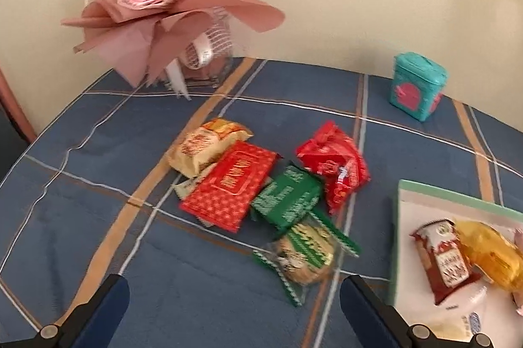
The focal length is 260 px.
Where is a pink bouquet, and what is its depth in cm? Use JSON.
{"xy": [167, 3], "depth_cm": 24.7}
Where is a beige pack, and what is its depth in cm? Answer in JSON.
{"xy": [205, 144], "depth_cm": 29.0}
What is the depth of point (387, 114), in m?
0.328
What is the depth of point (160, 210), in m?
0.289
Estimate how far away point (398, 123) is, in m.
0.315
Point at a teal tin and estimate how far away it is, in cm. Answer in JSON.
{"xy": [418, 87], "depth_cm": 28.1}
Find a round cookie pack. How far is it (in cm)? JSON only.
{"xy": [304, 256], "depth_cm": 21.4}
